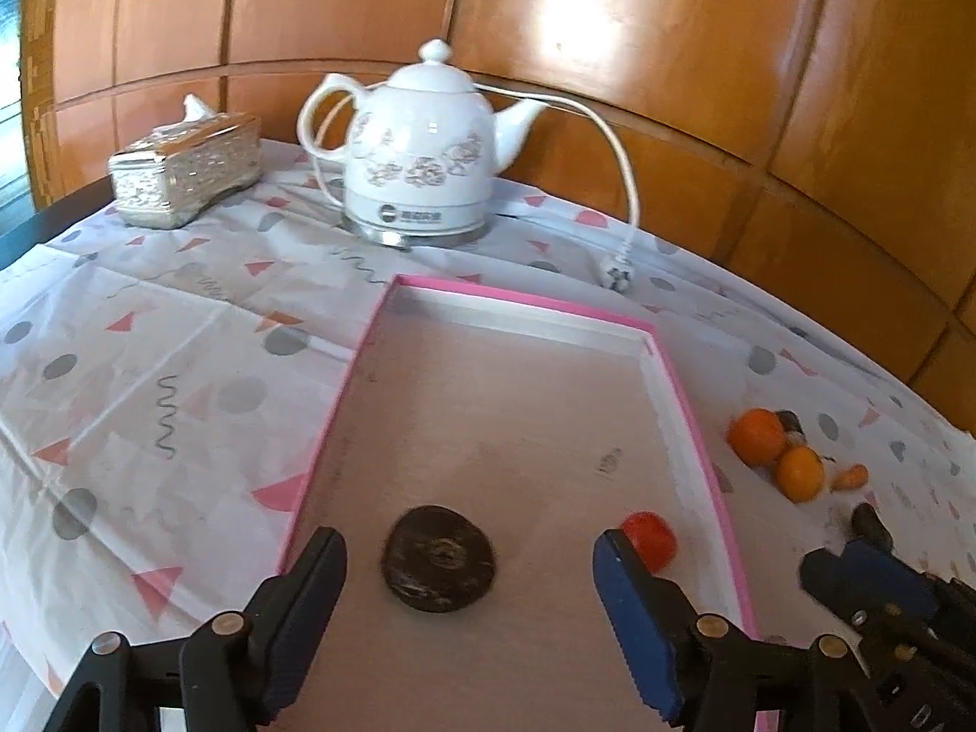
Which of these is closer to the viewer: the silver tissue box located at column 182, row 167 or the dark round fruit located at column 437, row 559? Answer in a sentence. Of the silver tissue box located at column 182, row 167 and the dark round fruit located at column 437, row 559, the one in front from the camera's view is the dark round fruit.
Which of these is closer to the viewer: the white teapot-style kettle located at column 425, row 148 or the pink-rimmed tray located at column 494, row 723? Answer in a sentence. Of the white teapot-style kettle located at column 425, row 148 and the pink-rimmed tray located at column 494, row 723, the one in front from the camera's view is the pink-rimmed tray.
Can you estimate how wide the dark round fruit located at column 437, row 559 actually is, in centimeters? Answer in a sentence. The real width of the dark round fruit located at column 437, row 559 is roughly 4.2 cm.
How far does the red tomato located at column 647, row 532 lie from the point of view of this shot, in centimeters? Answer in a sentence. In camera coordinates, the red tomato located at column 647, row 532 has a depth of 17.8 cm.
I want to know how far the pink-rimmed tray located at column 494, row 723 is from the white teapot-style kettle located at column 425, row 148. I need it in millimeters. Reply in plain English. Straight-line distance, the pink-rimmed tray located at column 494, row 723 to the white teapot-style kettle located at column 425, row 148: 387 mm.
